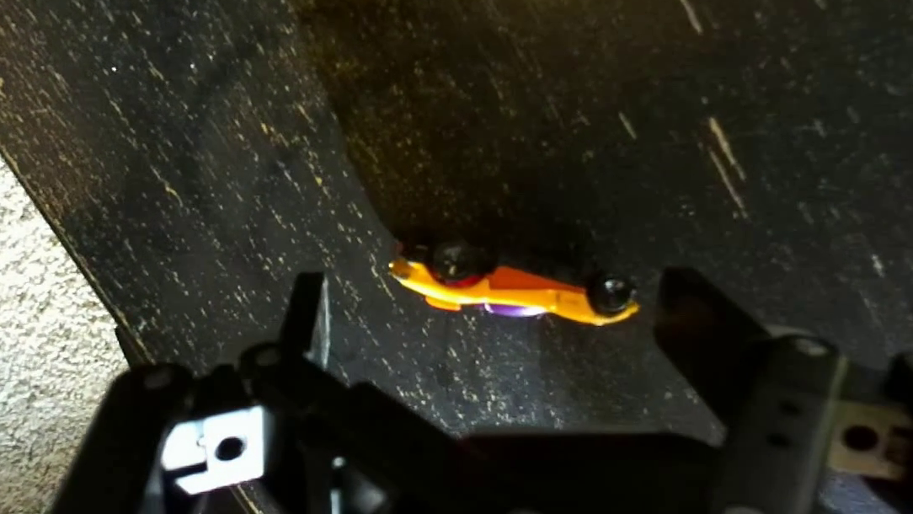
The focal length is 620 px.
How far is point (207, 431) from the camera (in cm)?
11.1
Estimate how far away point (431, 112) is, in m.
0.194
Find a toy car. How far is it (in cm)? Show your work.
Position in the image: (452, 270)
Endpoints: (391, 270), (635, 294)
Size in pixels = √((635 − 391)² + (294 − 270)²) = 245 px
Real size ≈ 7.1 cm
Depth = focal length × real size ÷ size in pixels = 620 × 7.1 ÷ 245 = 18.0 cm
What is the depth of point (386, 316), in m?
0.202
